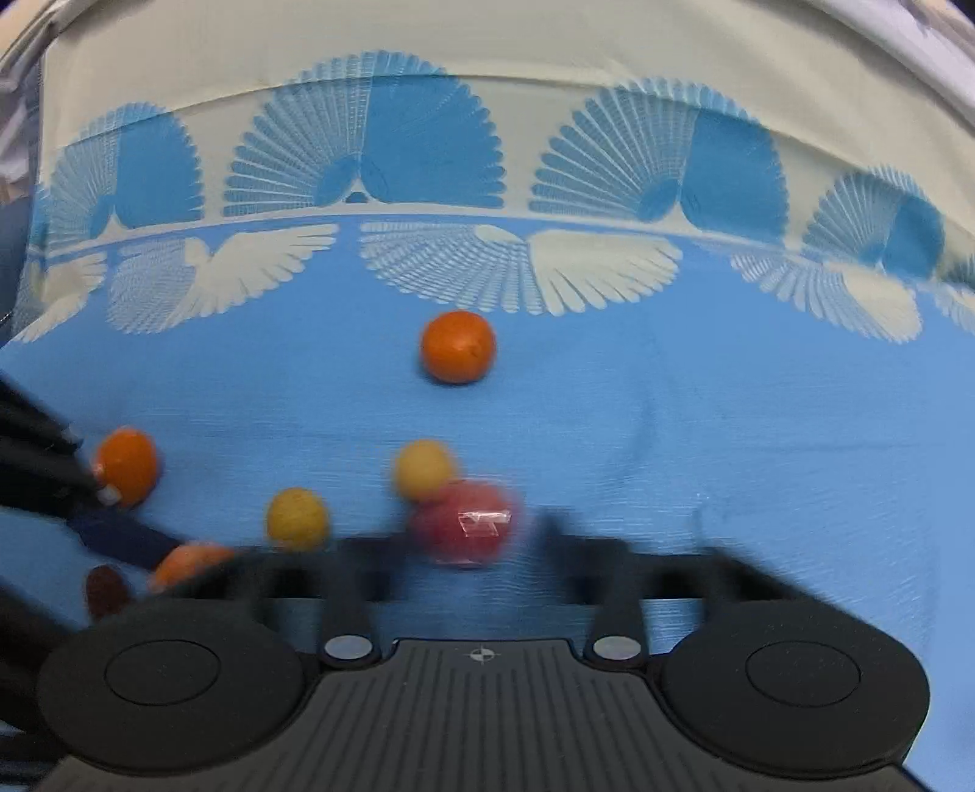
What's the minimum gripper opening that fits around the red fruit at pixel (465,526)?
roughly 0.033 m
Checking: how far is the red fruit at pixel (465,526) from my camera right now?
roughly 0.144 m
